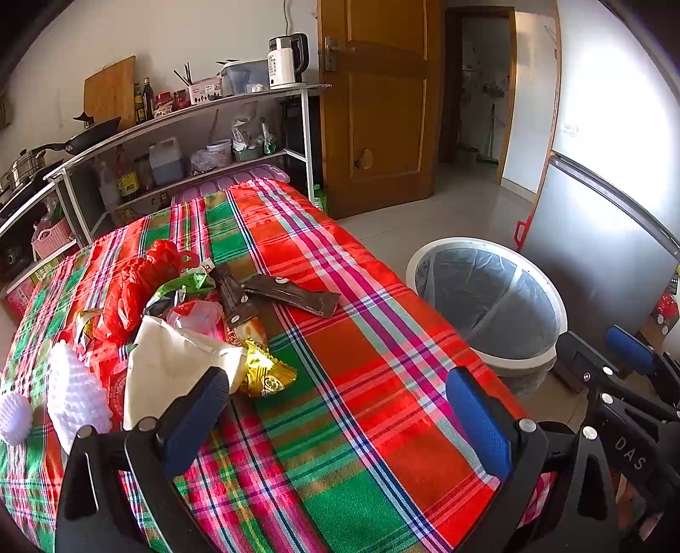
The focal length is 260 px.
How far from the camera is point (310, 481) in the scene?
0.118 metres

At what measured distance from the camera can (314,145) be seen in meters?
1.151

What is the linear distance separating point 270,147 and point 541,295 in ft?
4.111

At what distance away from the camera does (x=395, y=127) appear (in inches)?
45.91

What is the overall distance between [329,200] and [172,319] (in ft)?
4.008

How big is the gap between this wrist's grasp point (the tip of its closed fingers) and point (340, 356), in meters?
0.051

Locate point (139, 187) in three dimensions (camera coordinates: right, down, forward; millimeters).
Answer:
(-918, -488, 891)

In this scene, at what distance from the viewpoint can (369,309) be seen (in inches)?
8.38

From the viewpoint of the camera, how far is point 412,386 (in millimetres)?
161

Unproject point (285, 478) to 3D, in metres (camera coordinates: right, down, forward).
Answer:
(-0.028, 0.105, 0.118)

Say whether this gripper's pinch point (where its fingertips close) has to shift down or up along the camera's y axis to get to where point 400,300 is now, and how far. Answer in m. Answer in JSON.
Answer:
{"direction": "up", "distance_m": 0.028}

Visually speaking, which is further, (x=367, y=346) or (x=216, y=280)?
(x=216, y=280)

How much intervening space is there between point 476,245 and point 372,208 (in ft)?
3.714

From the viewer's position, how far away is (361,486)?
4.53 inches

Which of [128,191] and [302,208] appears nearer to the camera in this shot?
[302,208]

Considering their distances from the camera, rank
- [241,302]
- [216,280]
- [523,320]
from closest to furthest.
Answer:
[241,302] < [216,280] < [523,320]

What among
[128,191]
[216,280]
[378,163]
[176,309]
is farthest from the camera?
[378,163]

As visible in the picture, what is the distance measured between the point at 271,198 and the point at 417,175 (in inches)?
52.24

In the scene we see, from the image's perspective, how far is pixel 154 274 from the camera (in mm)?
194

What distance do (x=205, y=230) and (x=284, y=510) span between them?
1.115 ft

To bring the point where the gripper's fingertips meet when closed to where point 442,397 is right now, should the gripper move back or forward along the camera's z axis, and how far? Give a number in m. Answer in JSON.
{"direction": "forward", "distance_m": 0.023}

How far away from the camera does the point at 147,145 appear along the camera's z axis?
0.849 meters

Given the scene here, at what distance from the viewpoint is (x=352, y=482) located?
0.117 meters

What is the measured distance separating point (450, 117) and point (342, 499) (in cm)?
307.5

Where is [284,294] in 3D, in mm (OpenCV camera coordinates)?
(-42, 2, 214)

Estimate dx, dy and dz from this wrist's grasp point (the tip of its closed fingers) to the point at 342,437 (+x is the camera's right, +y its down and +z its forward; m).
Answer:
(0.004, 0.050, 0.007)

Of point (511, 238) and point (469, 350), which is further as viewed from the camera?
point (511, 238)
